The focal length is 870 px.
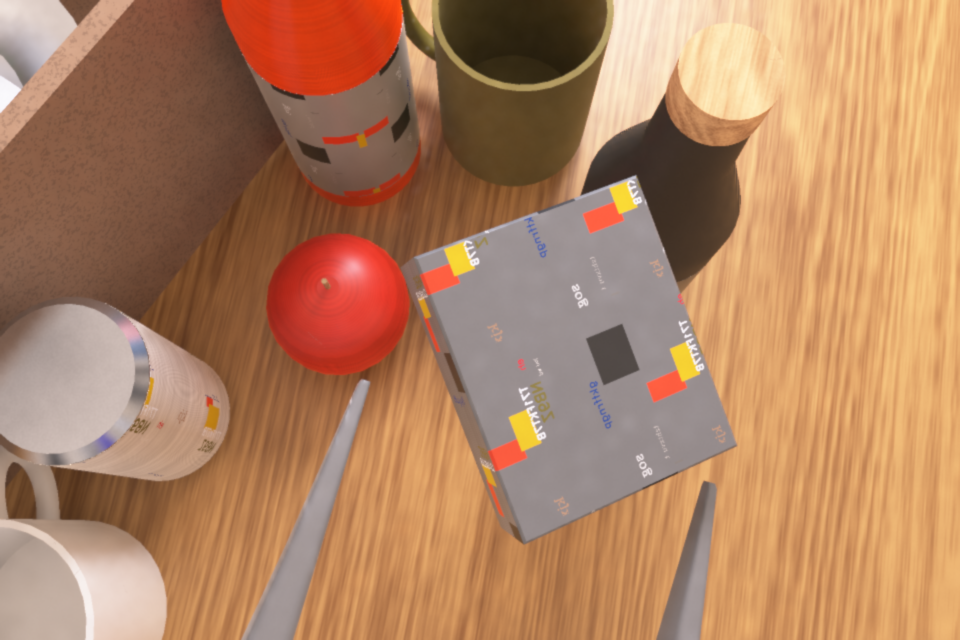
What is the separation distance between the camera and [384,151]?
425 millimetres

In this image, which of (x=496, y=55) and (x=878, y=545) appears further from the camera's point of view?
(x=496, y=55)

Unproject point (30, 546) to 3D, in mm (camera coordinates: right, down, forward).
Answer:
(-223, 112, 433)

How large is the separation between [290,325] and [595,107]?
0.705 ft

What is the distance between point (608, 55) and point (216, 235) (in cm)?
24.3

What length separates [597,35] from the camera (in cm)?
41.6

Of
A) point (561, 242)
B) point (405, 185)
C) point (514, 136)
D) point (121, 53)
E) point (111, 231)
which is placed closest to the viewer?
point (561, 242)

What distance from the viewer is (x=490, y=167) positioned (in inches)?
18.21

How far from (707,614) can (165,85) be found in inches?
13.79

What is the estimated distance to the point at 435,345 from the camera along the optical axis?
248mm

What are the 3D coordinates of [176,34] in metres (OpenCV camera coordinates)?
(-0.122, -0.114, 0.350)

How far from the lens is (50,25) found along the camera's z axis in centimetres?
42.6

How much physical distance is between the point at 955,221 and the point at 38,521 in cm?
48.3

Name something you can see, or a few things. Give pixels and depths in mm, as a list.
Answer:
- can [105,394]: 332 mm

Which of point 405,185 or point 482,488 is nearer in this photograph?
point 482,488

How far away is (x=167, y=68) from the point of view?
35.8cm

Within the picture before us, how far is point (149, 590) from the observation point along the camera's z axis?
41.3cm

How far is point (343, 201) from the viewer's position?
474 mm
